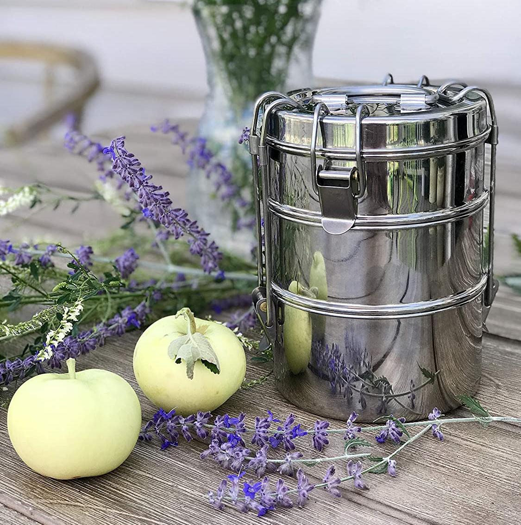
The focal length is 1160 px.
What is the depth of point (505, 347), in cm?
78.3
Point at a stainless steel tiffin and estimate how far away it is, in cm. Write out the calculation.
Location: (375, 243)
Edges: (373, 419), (375, 85)
Size in pixels = sqrt((375 - 373)^2 + (419 - 85)^2) = 334 px
Real size: about 19.1 cm
Depth = focal length * real size / size in pixels = 1160 * 19.1 / 334 = 66.3 cm
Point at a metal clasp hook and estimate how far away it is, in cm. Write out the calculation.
Location: (338, 180)
Edges: (324, 103), (339, 234)
Size in pixels = sqrt((339 - 324)^2 + (234 - 103)^2) = 132 px
Real size: about 7.2 cm
Depth = focal length * real size / size in pixels = 1160 * 7.2 / 132 = 63.3 cm
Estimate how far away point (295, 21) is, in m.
0.906
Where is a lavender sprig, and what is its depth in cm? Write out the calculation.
Location: (162, 206)
Edges: (109, 147), (216, 267)
Size in pixels = sqrt((216 - 109)^2 + (267 - 147)^2) = 161 px
Real size: about 9.8 cm
Depth = focal length * real size / size in pixels = 1160 * 9.8 / 161 = 70.6 cm
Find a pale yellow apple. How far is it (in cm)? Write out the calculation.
Location: (74, 422)
Edges: (8, 429), (141, 415)
Size in pixels = sqrt((141 - 8)^2 + (429 - 415)^2) = 134 px
Real size: about 6.9 cm
Depth = focal length * real size / size in pixels = 1160 * 6.9 / 134 = 59.7 cm
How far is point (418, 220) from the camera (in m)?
0.643
